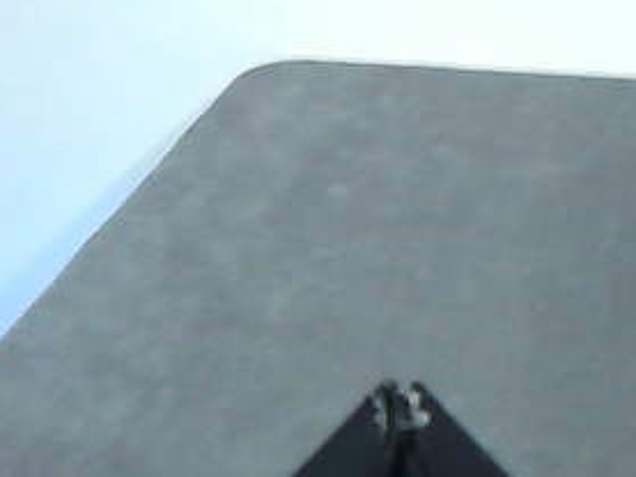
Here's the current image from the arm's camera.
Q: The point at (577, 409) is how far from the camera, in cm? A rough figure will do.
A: The depth is 49 cm.
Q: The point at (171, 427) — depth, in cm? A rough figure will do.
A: Roughly 50 cm from the viewpoint.
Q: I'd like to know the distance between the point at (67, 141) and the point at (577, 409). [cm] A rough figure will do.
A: Straight line: 60 cm.
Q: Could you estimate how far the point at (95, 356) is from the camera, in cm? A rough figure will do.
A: 56 cm or so.
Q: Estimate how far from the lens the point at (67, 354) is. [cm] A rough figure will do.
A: Estimated at 56 cm.
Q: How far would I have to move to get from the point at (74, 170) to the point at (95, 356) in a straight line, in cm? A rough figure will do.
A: roughly 44 cm
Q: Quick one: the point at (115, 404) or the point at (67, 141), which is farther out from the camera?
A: The more distant is the point at (67, 141).
